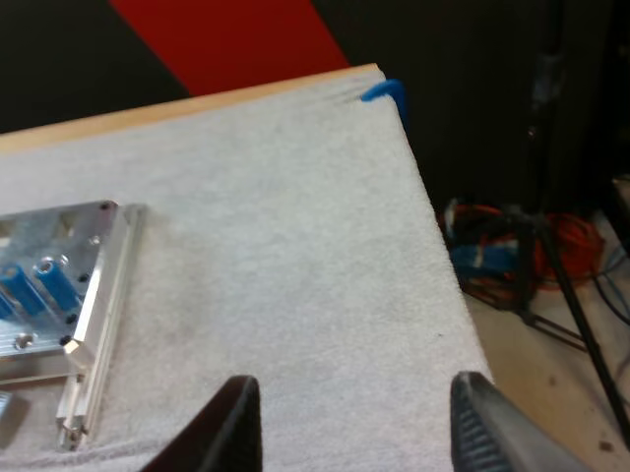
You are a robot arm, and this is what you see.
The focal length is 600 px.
* **measured depth of the spot at (429, 81):** 121.3 centimetres
* **which farther the spot at (285, 53) vs the spot at (481, 143):** the spot at (481, 143)
* **the spot at (305, 34) camera range:** 111.3 centimetres
* **deeper of the spot at (323, 271) and the spot at (94, 76):** the spot at (94, 76)
* **direct distance the spot at (285, 53)–the spot at (305, 34):** 5.2 centimetres
* **the spot at (501, 108) camera range:** 127.7 centimetres
